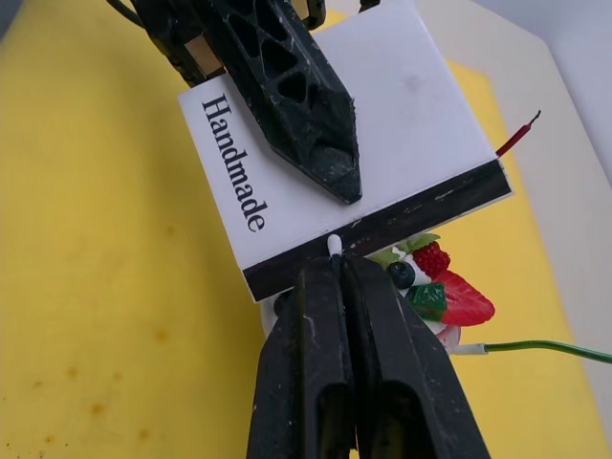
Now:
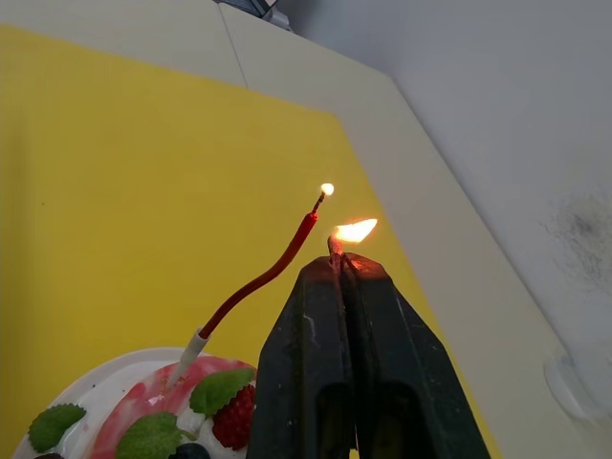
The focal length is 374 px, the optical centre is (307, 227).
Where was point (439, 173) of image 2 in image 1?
[575, 145]
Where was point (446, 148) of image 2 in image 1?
[587, 122]
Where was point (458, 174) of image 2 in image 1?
[595, 150]
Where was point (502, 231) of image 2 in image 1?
out of view
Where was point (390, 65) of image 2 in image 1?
[543, 28]
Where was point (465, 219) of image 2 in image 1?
[594, 194]
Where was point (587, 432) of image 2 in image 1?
out of view
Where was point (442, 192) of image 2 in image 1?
[575, 164]
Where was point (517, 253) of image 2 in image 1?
out of view
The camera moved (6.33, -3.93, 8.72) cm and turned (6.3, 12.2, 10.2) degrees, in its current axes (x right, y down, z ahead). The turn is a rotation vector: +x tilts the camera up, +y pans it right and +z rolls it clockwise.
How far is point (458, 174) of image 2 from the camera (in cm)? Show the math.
Match in image 1: (595, 150)
Lens distortion: too large to triangulate
Depth ≈ 65.7 cm
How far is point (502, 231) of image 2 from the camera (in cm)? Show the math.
Match in image 1: out of view, so can't triangulate
Depth ≈ 58.9 cm
